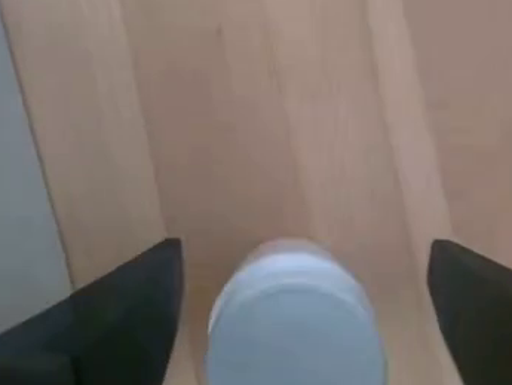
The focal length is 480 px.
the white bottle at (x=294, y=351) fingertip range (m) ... 0.02
